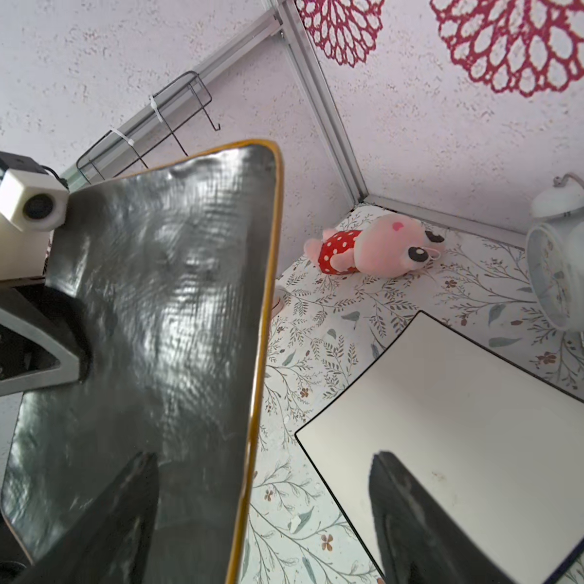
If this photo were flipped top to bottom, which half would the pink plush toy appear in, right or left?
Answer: Right
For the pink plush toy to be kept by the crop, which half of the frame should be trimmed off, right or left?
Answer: Left
